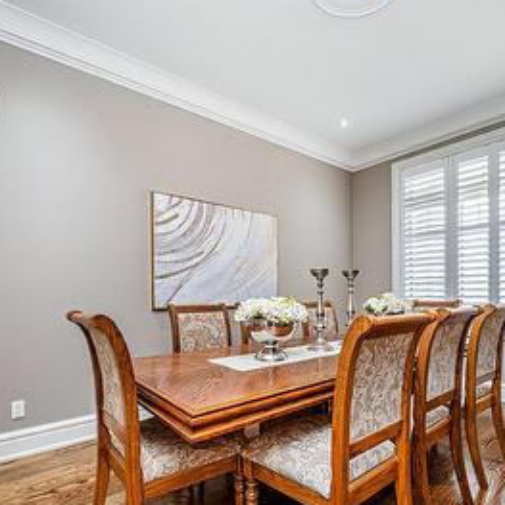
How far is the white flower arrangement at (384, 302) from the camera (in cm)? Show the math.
Opposite edges: (361, 307), (412, 303)
Physical size: about 33.2 cm
Size in the image = sqrt((412 - 361)^2 + (307 - 303)^2) = 51 px
Focal length: about 380 px
Distance = focal length * physical size / size in the image = 380 * 33.2 / 51 = 247.4 cm
